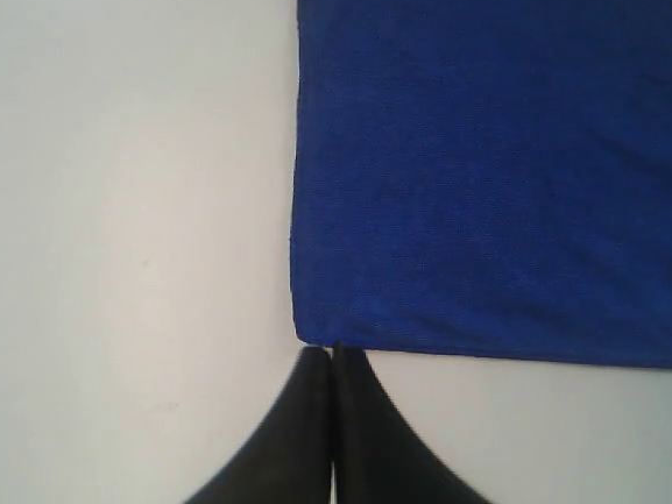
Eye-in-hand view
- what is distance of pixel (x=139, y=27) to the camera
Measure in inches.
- The depth is 13.2 inches.
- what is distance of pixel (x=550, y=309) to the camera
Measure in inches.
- The depth is 12.7 inches.
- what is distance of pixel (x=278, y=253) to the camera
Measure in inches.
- The depth is 13.1 inches.
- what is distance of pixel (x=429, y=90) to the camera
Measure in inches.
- The depth is 13.0 inches.
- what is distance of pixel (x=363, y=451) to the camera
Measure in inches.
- The depth is 3.1 inches.
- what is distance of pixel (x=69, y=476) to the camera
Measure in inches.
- The depth is 13.0 inches.
